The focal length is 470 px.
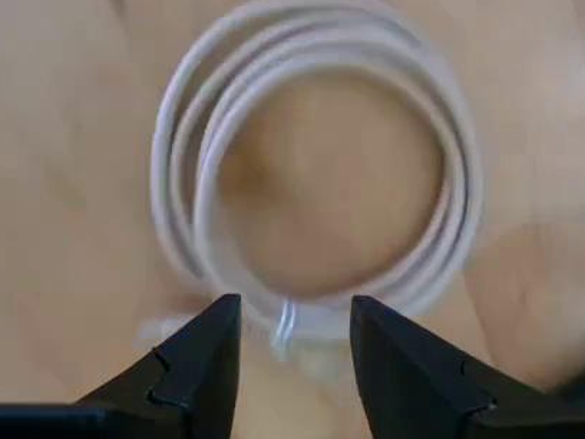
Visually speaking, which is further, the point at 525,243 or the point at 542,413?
the point at 525,243

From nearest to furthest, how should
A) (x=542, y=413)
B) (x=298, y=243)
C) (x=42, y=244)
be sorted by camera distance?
(x=542, y=413) < (x=42, y=244) < (x=298, y=243)

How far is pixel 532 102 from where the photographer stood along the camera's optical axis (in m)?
0.239

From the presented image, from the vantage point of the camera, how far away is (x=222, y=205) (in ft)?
0.652

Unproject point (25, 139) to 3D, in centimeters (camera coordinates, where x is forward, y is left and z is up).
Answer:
(16.8, 10.1, 3.0)

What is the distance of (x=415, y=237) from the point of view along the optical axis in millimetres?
234

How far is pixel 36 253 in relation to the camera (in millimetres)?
177

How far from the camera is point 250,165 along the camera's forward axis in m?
0.199

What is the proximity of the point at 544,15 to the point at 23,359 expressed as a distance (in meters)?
0.282

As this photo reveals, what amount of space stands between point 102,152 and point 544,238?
229mm

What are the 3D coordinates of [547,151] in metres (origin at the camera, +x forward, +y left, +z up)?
(0.249, -0.129, 0.034)

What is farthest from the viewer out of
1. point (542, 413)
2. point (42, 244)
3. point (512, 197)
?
point (512, 197)

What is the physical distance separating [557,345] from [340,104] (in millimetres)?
198

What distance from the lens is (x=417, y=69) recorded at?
21.3cm

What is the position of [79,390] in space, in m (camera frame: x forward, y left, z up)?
(0.195, 0.095, -0.076)

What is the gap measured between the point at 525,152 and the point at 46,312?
0.782 ft

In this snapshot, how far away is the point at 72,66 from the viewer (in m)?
0.168

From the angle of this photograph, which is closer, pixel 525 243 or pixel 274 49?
pixel 274 49

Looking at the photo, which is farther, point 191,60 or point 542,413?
point 191,60

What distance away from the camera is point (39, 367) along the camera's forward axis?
7.37 inches

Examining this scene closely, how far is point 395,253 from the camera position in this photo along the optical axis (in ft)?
0.763

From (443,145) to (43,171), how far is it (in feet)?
0.581

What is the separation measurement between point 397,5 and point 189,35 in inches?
3.57
